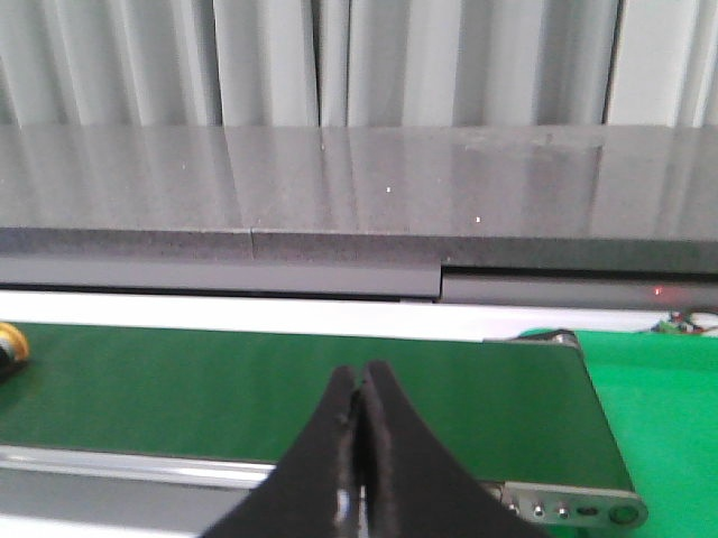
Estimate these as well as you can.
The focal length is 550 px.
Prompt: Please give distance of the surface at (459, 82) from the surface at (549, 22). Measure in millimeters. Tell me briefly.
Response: ~199 mm

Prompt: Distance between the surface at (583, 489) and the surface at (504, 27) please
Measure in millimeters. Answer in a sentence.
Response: I'd say 989 mm.

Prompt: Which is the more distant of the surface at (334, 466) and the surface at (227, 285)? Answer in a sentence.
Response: The surface at (227, 285) sits farther back.

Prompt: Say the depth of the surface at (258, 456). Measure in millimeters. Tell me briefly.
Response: Roughly 358 mm.

